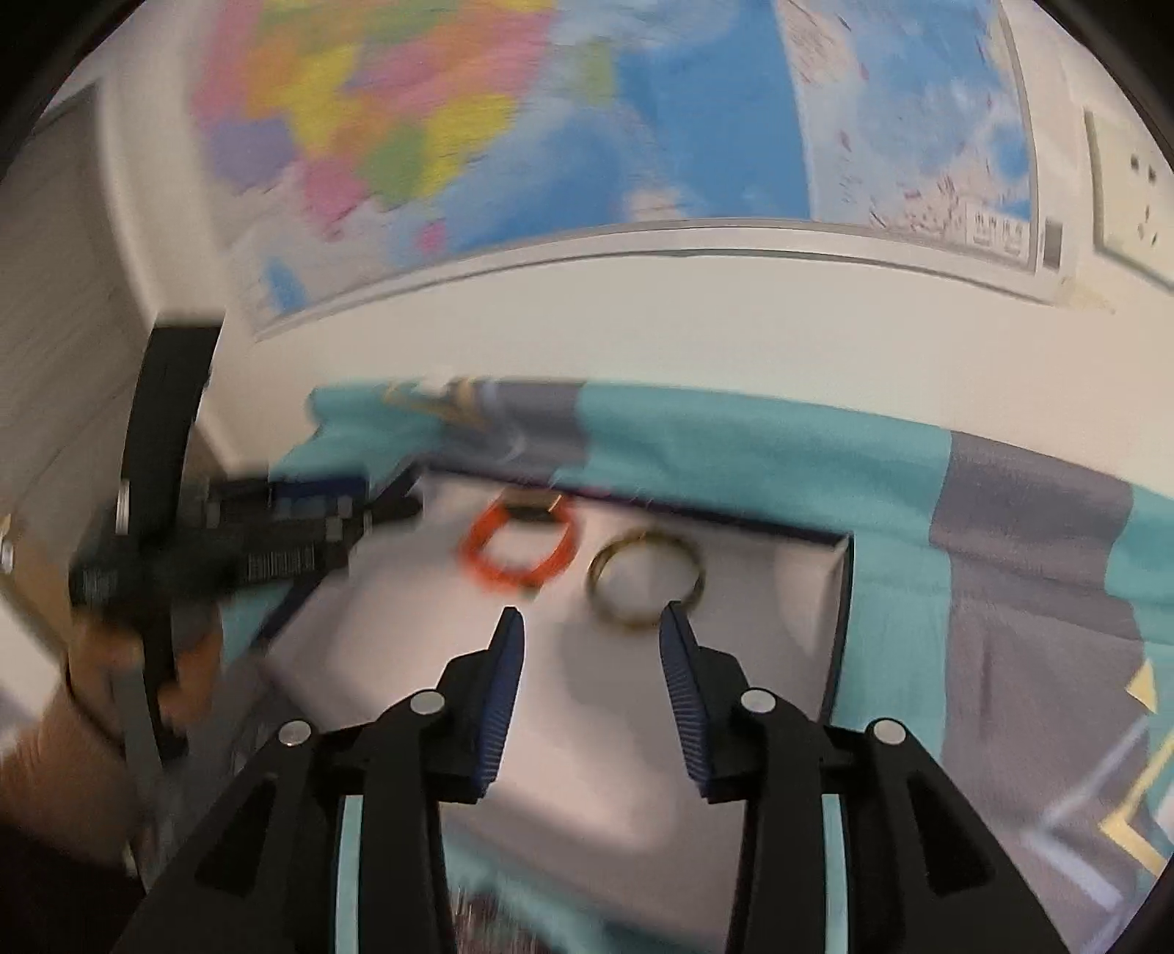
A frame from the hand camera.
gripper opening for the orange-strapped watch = 7cm.
